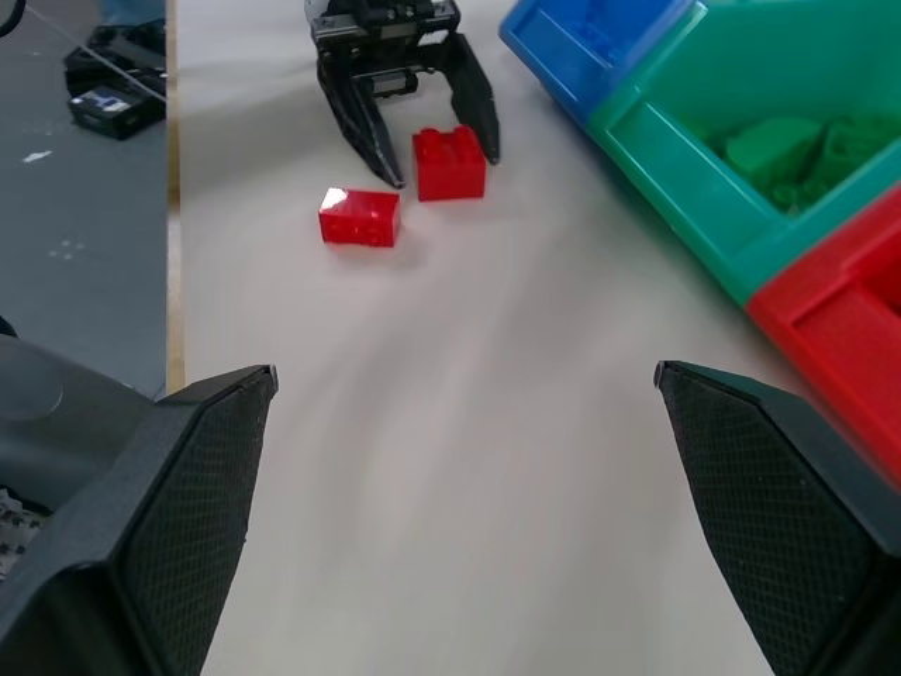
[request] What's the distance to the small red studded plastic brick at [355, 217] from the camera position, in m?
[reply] approximately 0.233 m
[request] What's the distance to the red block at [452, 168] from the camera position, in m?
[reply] approximately 0.256 m
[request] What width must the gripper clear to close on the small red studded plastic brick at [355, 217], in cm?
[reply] approximately 2.2 cm
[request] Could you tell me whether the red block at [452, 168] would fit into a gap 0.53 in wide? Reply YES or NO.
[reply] NO
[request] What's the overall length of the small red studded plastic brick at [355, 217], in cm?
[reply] approximately 3.4 cm
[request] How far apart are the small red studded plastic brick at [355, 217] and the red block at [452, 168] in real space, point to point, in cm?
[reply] approximately 5.4 cm
